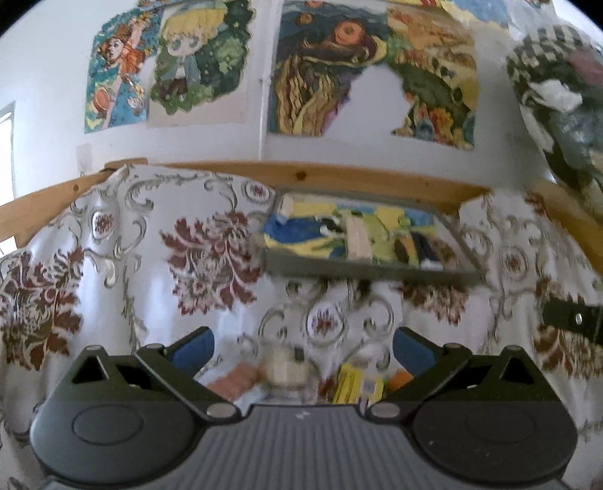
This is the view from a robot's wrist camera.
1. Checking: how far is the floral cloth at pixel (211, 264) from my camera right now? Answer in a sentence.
The floral cloth at pixel (211, 264) lies at roughly 374 millimetres from the camera.
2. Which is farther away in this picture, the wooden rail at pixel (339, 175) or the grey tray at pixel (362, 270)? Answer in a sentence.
For the wooden rail at pixel (339, 175) versus the grey tray at pixel (362, 270), the deeper object is the wooden rail.
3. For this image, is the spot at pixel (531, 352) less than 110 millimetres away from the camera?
No
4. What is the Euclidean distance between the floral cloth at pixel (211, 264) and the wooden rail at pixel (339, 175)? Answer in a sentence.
distance from the floral cloth at pixel (211, 264) to the wooden rail at pixel (339, 175) is roughly 342 millimetres
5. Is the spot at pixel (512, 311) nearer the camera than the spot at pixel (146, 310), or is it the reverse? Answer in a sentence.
Between the spot at pixel (512, 311) and the spot at pixel (146, 310), the one more in the foreground is the spot at pixel (146, 310).
